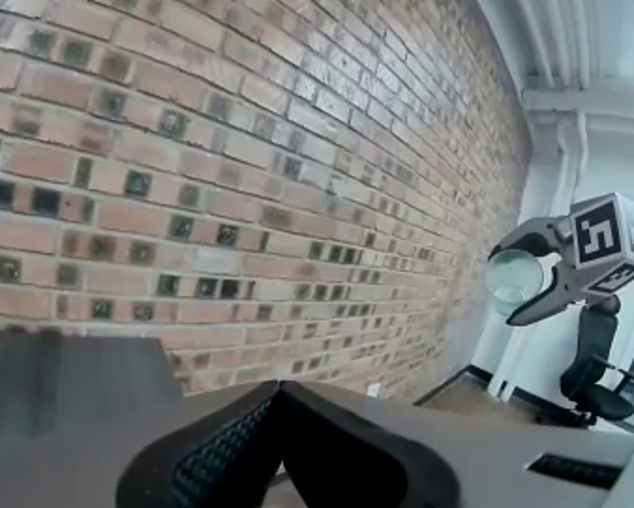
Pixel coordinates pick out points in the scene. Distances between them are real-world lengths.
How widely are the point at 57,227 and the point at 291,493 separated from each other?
4.074 ft

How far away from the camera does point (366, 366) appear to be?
1143 millimetres

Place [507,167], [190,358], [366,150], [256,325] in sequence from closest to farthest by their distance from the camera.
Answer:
1. [190,358]
2. [256,325]
3. [366,150]
4. [507,167]

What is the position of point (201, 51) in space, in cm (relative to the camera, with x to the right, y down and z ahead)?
(-20.1, -36.5, 41.0)

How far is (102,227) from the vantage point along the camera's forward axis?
39.6cm

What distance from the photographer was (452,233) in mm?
1354

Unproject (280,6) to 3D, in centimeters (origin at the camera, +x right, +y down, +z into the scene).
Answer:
(-6.6, -52.5, 47.2)

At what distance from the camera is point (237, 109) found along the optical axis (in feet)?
1.616

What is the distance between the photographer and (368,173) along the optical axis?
0.798 meters

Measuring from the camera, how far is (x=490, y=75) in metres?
1.286

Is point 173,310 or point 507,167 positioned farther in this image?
point 507,167

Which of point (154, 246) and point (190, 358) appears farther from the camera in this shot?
point (190, 358)

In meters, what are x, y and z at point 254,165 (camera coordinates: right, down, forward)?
(-0.128, -0.182, 0.553)

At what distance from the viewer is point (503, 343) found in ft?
8.128

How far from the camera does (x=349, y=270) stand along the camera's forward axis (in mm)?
867

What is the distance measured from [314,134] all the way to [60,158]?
51.7cm

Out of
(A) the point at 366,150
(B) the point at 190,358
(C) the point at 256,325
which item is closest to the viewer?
(B) the point at 190,358

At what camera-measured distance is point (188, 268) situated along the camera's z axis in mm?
525

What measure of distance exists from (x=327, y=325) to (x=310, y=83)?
2.232ft

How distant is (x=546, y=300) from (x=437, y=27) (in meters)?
1.086

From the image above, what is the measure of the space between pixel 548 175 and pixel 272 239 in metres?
2.914

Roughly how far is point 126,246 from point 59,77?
0.303 m
